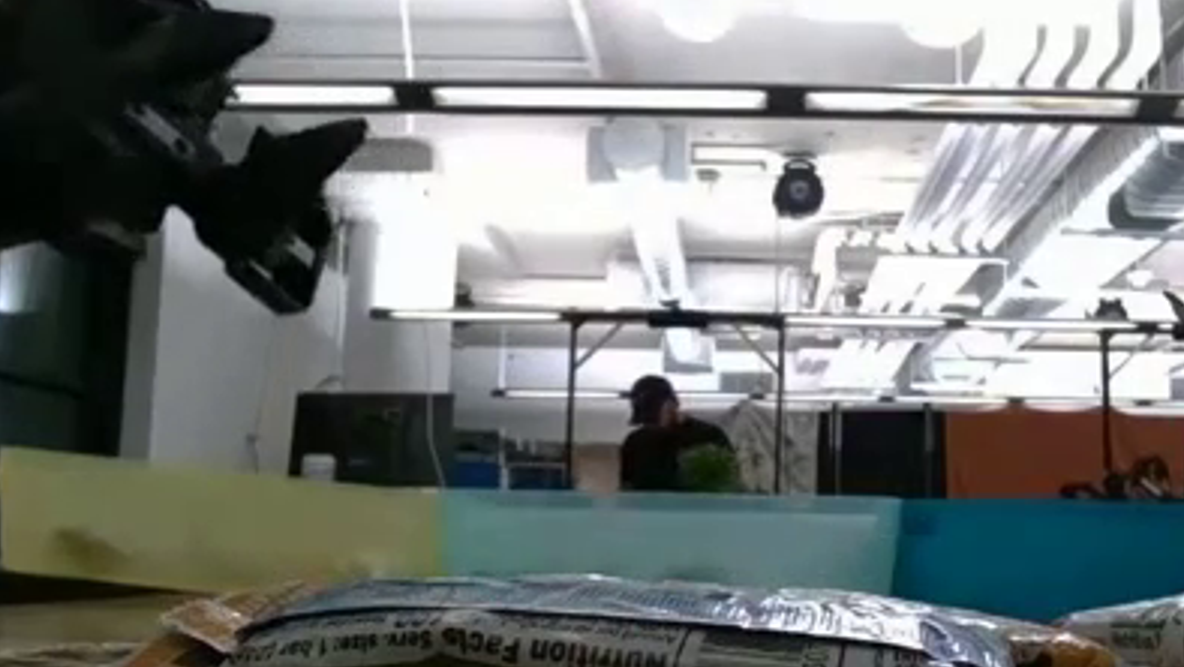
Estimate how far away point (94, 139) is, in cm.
36.3
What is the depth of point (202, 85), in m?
0.425
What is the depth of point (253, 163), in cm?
40.1
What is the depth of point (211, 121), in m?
0.441
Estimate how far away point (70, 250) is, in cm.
40.9
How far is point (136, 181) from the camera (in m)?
0.394
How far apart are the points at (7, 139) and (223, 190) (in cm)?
7.3
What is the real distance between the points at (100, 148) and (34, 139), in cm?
2.1
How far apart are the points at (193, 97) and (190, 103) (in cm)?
0.3
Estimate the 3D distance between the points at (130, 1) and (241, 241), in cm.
9.2
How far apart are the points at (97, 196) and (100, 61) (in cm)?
6.6
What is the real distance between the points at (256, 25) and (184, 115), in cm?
11.2
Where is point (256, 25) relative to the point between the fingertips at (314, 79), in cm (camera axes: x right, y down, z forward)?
-0.9, -0.9, -2.4
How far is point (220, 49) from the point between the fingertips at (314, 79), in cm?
3.2
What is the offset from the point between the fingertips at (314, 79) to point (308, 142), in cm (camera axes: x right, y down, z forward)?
-1.5, 1.3, 2.9
